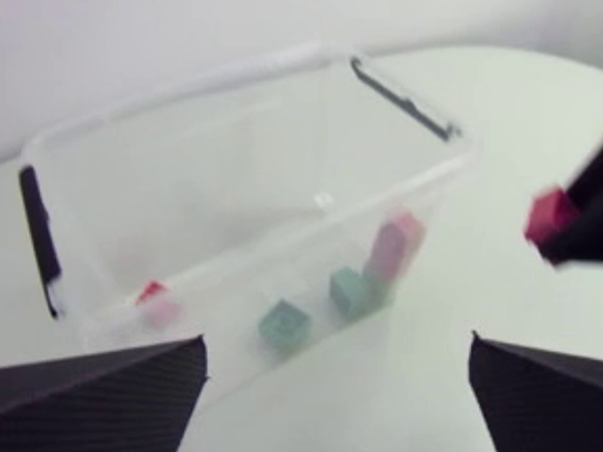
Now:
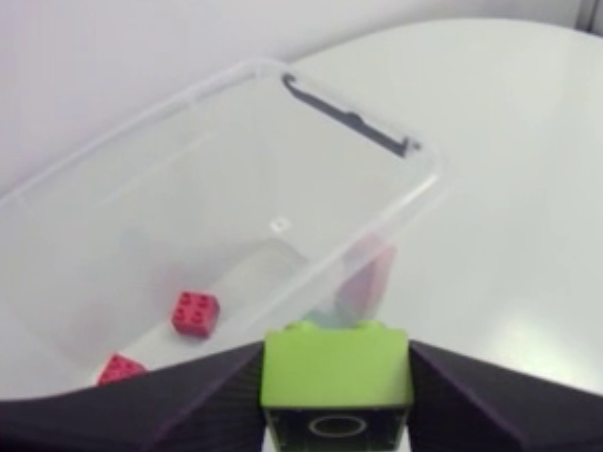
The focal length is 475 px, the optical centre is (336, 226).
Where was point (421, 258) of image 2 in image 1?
[446, 247]
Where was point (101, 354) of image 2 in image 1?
[140, 279]
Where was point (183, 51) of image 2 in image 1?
[256, 33]
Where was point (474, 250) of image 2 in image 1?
[494, 249]
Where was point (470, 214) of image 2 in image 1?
[495, 218]
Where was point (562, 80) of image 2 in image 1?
[599, 118]
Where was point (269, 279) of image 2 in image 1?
[305, 242]
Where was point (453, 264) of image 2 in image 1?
[473, 258]
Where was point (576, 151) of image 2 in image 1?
hidden
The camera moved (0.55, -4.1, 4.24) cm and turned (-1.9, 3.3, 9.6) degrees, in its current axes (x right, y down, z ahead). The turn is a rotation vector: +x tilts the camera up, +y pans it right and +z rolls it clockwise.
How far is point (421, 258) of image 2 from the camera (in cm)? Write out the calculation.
In image 1: (446, 247)
Lens distortion: small
Corrected for the turn = (446, 247) rotated by (1.9, -3.3, -9.6) degrees = (418, 215)
Parallax in y = 215 − 258 = -43 px
Pixels from centre = 215 − 226 = -11 px
Depth = (focal length × move down − pixels from centre × move ahead) ÷ parallax = (475 × (-4.1) − (-11) × 4.24) ÷ (-43) = (-1947.5 − (-46.64)) ÷ (-43) = -1900.86 ÷ (-43) = 44.2 cm
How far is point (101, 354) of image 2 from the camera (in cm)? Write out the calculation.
In image 1: (140, 279)
Lens distortion: too large to triangulate
Depth ≈ 35.7 cm
